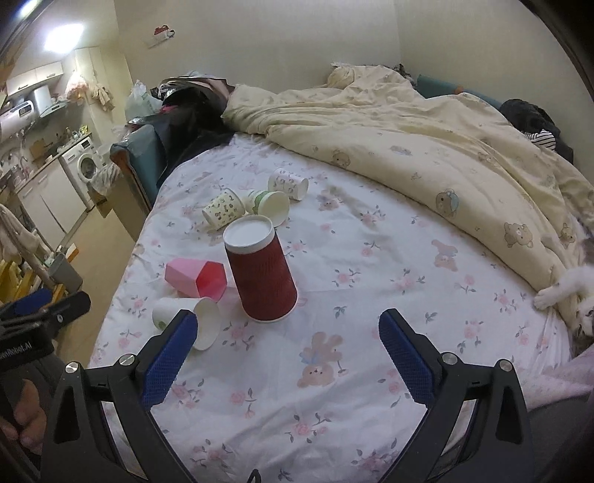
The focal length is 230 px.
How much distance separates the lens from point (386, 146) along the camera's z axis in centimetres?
47.5

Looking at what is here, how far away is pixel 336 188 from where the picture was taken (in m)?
0.503

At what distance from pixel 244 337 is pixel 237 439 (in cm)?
14.5

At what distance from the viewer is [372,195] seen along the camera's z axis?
46.0cm

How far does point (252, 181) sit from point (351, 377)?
51.7cm

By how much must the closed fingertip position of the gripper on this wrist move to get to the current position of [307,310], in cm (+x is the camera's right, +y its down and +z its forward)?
(2.6, 5.2, 18.5)

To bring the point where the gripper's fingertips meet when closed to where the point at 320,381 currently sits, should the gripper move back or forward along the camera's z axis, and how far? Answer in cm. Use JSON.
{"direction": "forward", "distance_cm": 10.7}

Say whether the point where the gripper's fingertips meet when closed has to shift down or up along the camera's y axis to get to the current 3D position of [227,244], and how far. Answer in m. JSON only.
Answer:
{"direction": "up", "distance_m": 0.039}

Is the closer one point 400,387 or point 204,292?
point 400,387

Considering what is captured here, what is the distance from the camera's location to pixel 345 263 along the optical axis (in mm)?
367

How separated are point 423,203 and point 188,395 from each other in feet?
1.719

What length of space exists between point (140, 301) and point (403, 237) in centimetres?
48.7

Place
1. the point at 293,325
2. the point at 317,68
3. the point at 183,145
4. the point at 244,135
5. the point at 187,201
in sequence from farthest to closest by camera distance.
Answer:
the point at 317,68
the point at 244,135
the point at 183,145
the point at 187,201
the point at 293,325

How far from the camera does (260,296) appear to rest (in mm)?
280

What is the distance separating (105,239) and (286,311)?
1.910 metres

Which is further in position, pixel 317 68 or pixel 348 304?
pixel 317 68

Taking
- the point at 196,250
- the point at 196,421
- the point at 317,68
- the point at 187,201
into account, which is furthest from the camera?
the point at 317,68

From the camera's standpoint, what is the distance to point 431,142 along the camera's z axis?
1.645ft

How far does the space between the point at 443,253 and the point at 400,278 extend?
0.099m

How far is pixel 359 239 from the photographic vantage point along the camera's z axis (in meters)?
0.400

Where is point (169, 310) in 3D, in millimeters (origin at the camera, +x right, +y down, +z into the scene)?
(-157, 85, 268)

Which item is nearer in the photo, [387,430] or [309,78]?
[387,430]

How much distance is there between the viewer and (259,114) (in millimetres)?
821

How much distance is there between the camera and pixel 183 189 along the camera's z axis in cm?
58.9

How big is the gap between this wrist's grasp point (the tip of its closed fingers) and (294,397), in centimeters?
16.6

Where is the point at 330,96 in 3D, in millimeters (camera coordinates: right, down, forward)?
(228, -800, 1012)

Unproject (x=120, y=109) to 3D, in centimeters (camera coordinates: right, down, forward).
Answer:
(-231.3, -189.4, 208.5)
